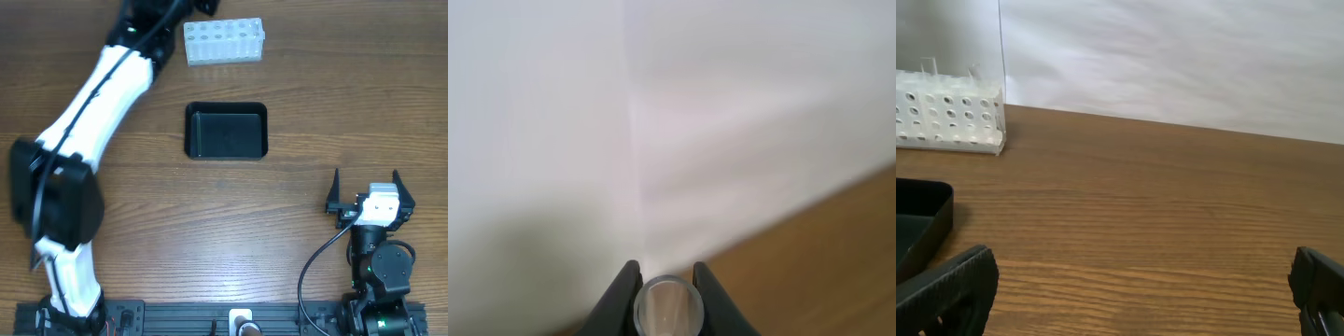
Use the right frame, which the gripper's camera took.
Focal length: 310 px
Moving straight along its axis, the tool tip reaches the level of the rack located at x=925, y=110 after 12.5 in.
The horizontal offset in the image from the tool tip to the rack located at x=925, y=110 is 11.7 in to the left.
